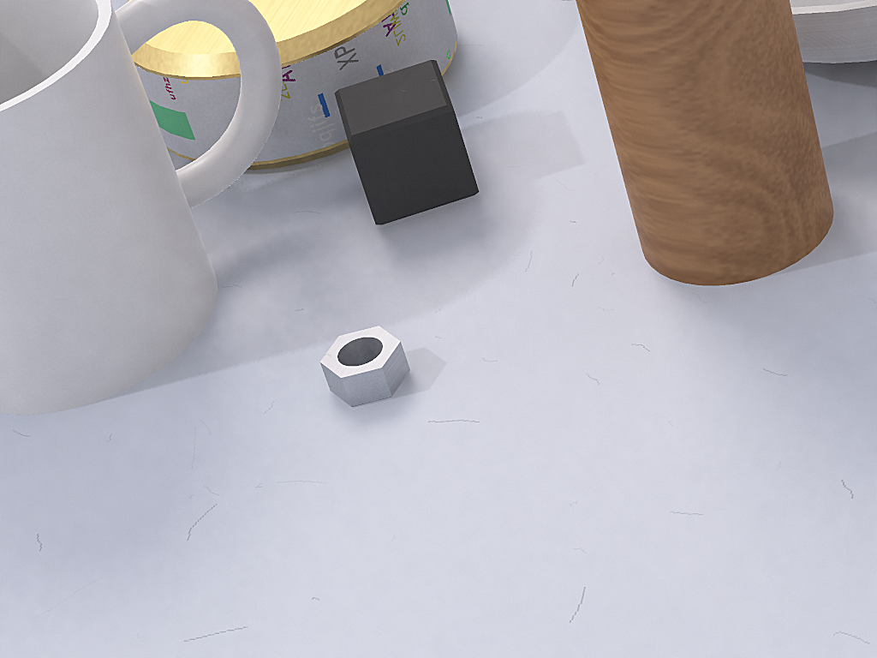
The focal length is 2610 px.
please estimate depth for the block at (406,142)
a) 125 centimeters
b) 62 centimeters
b

Give me the depth of the surface at (78,349).
a) 27 centimeters
b) 59 centimeters
b

The surface at (597,130) — depth?
a) 23 centimeters
b) 38 centimeters
c) 64 centimeters
d) 14 centimeters
c

Estimate the camera's range to the nut at (365,366).
a) 119 centimeters
b) 57 centimeters
b

